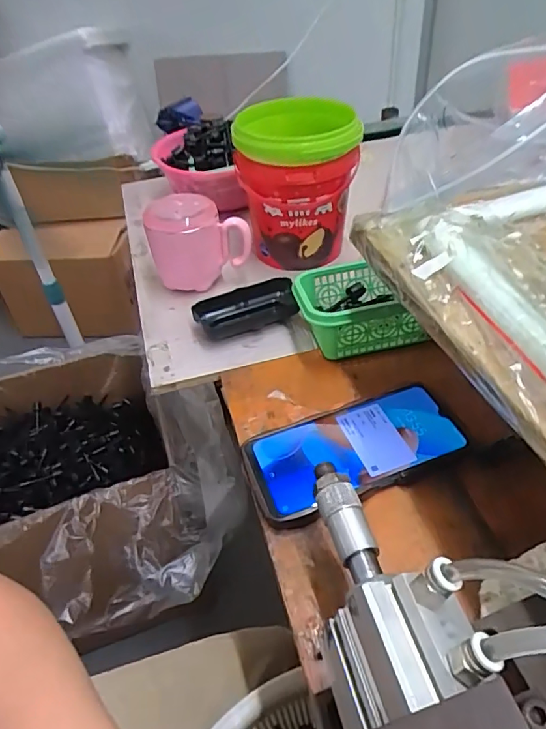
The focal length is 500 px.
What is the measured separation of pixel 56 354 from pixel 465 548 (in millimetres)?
828

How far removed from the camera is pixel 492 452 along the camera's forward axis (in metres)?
0.373

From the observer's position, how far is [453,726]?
6.99 inches

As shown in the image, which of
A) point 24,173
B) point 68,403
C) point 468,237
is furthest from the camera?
point 24,173

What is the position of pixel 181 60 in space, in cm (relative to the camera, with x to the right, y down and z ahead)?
(-28.9, -95.8, 158.8)

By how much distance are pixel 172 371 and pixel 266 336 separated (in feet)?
0.329

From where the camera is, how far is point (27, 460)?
2.759ft

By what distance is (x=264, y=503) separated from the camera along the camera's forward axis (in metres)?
0.357

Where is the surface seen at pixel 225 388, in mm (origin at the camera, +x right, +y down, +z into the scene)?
(-44, 22, 460)

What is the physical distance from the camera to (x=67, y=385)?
3.056 ft

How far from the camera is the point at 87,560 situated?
2.192 ft

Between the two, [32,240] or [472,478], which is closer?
[472,478]

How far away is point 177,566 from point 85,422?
0.373 m

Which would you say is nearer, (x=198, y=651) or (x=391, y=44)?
(x=198, y=651)

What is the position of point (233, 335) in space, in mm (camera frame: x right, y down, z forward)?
(-40, -29, 509)

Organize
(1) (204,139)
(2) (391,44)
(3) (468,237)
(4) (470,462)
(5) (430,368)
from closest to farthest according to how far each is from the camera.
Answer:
(3) (468,237) < (4) (470,462) < (5) (430,368) < (1) (204,139) < (2) (391,44)

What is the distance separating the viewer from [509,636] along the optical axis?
0.636 feet

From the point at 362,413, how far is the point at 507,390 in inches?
6.34

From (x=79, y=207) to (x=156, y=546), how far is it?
0.869 m

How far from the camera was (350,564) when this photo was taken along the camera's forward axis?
263 millimetres

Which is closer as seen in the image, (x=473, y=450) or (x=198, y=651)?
(x=473, y=450)

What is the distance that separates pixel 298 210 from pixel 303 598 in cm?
38.1

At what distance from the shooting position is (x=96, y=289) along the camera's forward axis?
5.176 feet
